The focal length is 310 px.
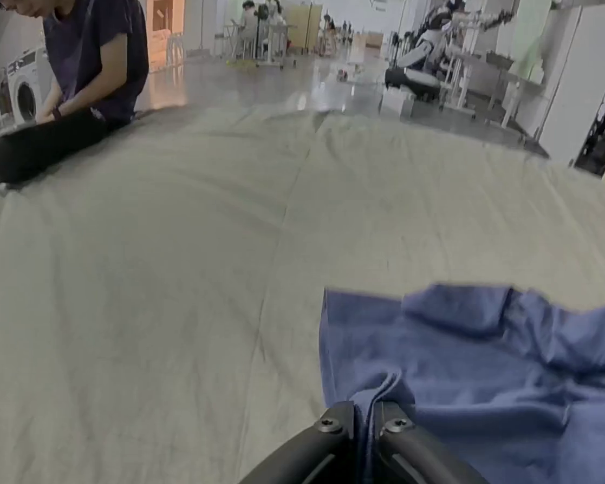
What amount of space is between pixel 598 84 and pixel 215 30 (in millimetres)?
6528

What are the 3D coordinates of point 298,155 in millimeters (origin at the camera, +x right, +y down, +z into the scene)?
(-11, -169, 596)

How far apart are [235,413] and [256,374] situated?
38 mm

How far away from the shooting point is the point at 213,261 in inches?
13.82

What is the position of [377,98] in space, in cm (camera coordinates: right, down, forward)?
(81.3, -169.8, 331.5)

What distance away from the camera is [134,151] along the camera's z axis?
623 mm

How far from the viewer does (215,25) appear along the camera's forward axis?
536.7 cm

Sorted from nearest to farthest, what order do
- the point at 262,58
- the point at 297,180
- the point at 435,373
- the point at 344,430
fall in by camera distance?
the point at 344,430
the point at 435,373
the point at 297,180
the point at 262,58

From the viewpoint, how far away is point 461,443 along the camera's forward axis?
0.557ft

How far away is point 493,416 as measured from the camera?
170 millimetres

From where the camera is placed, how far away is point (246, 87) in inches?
142.76

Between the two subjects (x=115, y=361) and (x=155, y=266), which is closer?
(x=115, y=361)

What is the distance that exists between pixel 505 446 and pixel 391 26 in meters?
7.076

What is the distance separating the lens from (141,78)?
0.787 m

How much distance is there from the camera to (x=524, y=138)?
281.3 cm

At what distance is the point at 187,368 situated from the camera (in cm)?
24.5

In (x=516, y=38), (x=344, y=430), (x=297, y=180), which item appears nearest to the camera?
(x=344, y=430)

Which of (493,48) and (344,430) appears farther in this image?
(493,48)

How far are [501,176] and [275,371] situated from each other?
0.671 meters

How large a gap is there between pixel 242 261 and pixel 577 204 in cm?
78.6

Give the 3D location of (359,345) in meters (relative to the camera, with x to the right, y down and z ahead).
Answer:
(0.050, 0.093, 0.263)

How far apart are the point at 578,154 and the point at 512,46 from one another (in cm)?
215.7

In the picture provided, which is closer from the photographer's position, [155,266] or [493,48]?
[155,266]
